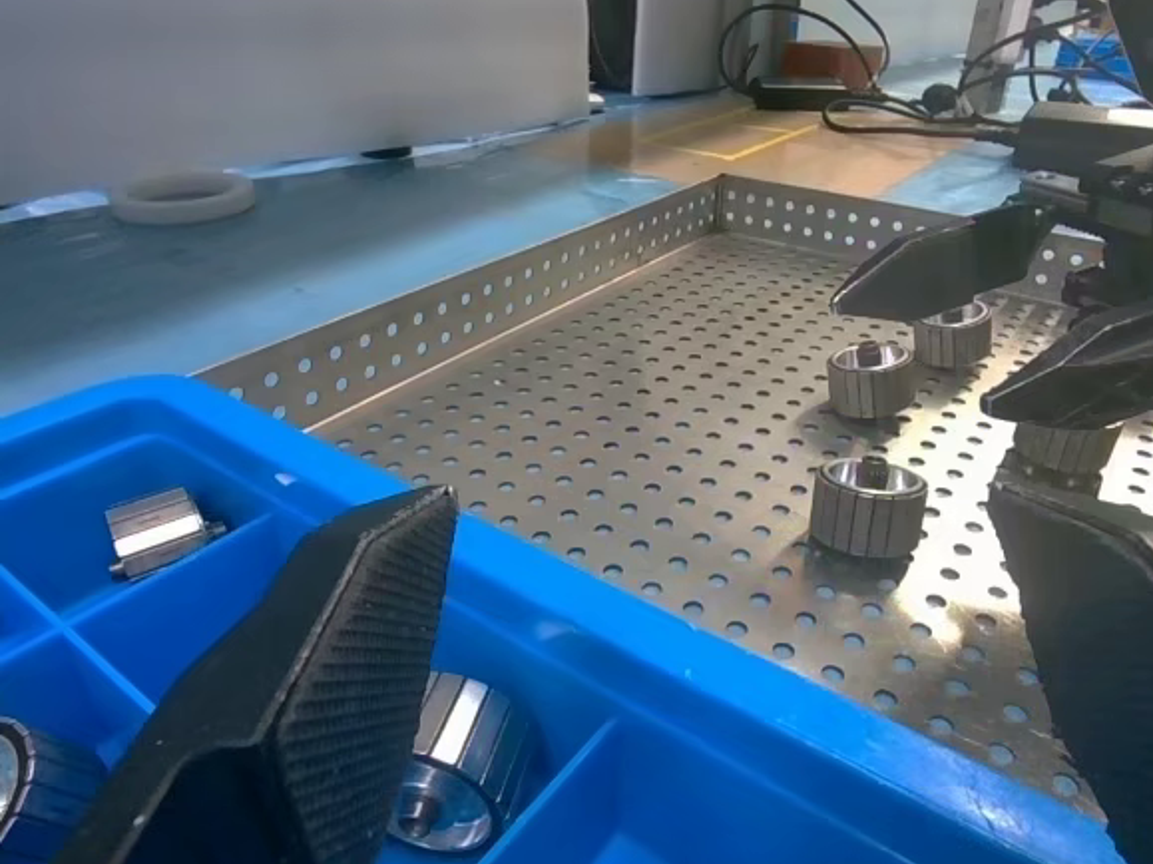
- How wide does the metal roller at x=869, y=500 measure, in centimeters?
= 3.6
